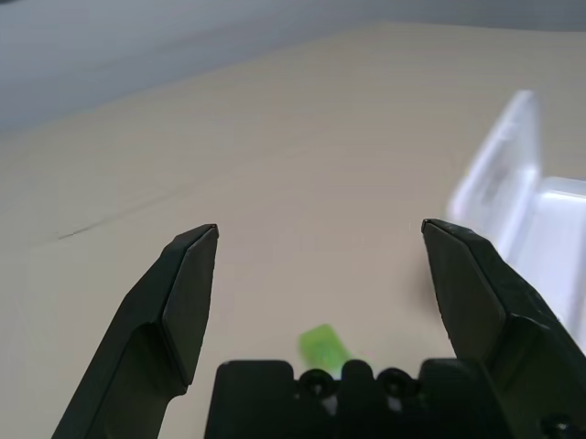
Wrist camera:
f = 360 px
**Tell me the distance between the camera and point 16,279. In cm, please. Just the number.**
36.7

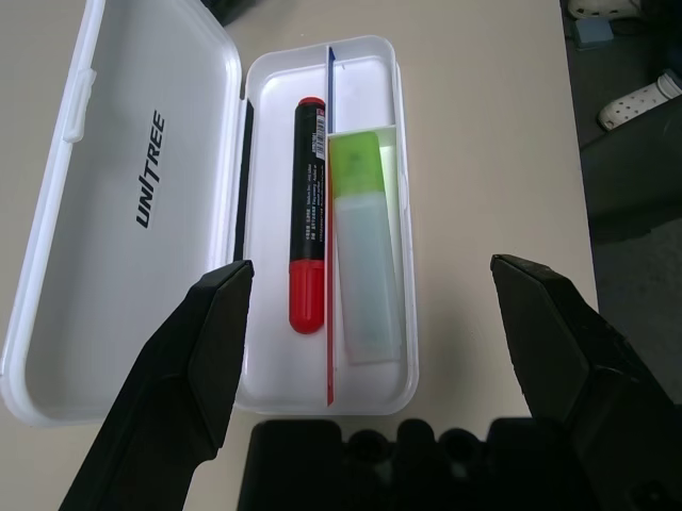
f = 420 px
**Tell me the distance between the camera and point 169,339. In cm, please. Just the number.**
8.6

